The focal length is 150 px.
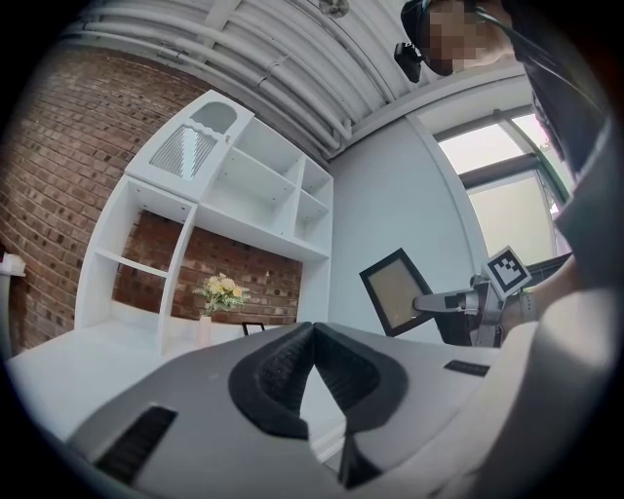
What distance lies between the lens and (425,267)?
0.711m

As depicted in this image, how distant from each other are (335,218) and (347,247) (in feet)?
1.121

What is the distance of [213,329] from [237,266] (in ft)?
1.156

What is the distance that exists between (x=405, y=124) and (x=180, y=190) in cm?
186.0

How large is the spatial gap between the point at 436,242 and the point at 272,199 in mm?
1016

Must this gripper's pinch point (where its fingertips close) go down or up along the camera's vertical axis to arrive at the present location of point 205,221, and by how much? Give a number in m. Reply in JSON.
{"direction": "up", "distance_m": 0.165}

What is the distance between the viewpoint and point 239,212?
0.747 metres

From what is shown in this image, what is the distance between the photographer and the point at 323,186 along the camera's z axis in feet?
3.595

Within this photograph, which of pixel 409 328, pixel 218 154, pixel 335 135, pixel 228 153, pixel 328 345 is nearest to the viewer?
pixel 328 345

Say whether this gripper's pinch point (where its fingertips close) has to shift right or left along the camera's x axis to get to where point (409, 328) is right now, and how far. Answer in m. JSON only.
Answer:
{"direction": "right", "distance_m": 0.169}

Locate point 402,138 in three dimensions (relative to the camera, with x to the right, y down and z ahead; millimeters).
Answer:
(847, -1021, 1054)

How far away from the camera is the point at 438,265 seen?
661 mm

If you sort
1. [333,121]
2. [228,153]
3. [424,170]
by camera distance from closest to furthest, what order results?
[228,153] < [424,170] < [333,121]

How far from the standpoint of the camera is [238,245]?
0.793 metres

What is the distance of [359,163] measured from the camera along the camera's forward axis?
1.378 meters

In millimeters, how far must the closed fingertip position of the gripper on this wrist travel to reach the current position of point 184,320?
695

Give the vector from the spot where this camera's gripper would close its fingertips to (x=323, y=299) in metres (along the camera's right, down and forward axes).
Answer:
(0.058, 0.233, 0.673)

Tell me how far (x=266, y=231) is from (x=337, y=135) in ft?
5.158

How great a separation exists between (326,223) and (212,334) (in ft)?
2.854

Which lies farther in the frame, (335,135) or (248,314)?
(335,135)

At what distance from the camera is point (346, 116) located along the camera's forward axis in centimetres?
135.6

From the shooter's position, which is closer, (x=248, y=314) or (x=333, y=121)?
(x=248, y=314)

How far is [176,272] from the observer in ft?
1.389

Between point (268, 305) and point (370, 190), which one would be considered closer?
point (268, 305)

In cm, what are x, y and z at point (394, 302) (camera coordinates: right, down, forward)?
(16.0, 10.5, 25.1)

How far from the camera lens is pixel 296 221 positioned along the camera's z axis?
1.033m

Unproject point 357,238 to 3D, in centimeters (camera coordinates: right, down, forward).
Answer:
(36.5, -7.7, 113.2)
